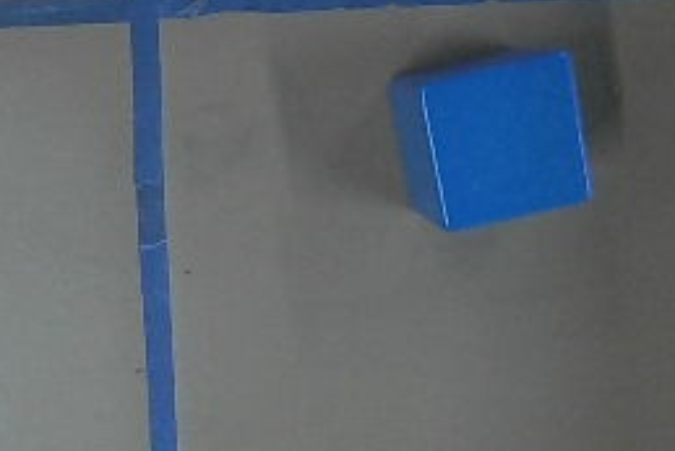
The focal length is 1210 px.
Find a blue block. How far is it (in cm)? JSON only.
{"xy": [493, 126], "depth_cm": 38.4}
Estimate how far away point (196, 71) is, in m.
0.43
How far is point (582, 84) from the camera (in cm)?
43.2
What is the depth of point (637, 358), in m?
0.45
